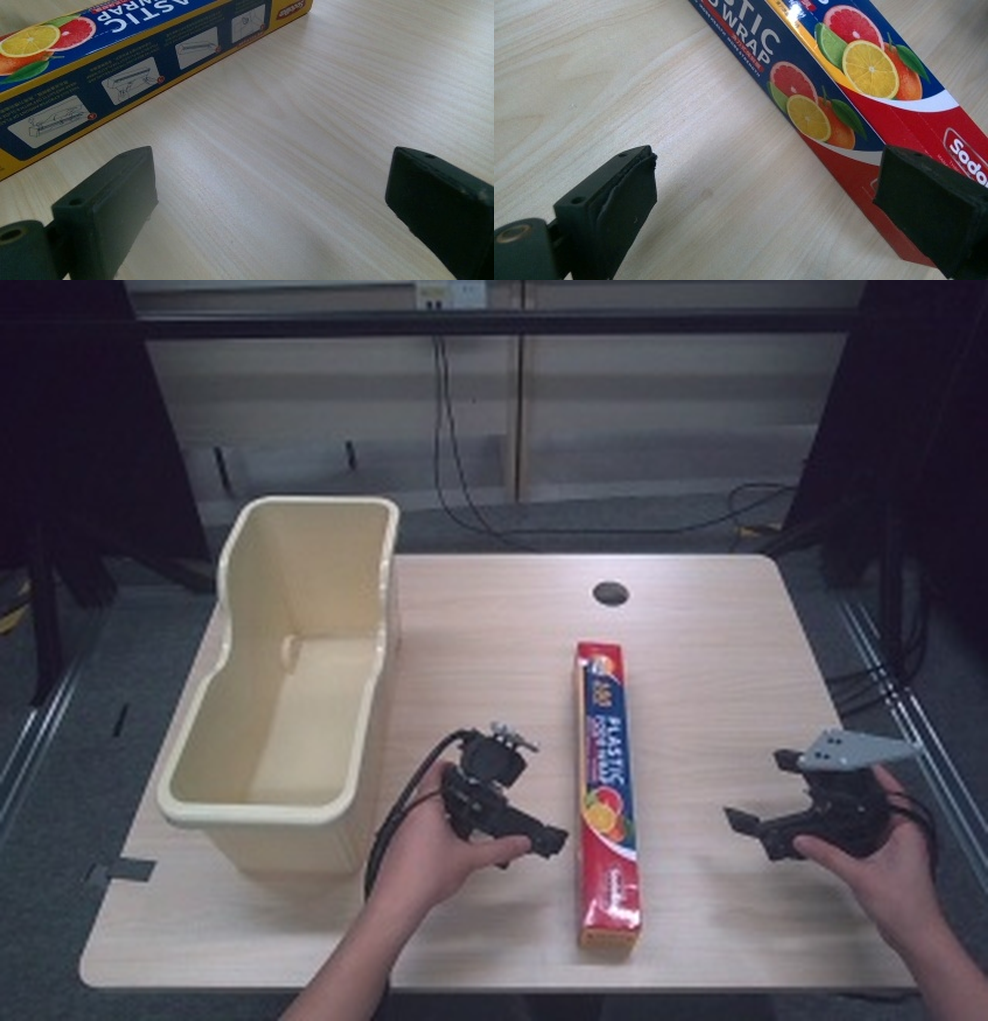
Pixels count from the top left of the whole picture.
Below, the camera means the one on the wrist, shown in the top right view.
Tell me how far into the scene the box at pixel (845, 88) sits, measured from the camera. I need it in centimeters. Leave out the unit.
11.6
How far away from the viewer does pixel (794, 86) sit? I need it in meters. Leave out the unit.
0.137
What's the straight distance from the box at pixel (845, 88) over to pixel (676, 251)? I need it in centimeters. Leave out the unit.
11.5
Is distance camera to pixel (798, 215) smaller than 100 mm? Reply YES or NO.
NO.
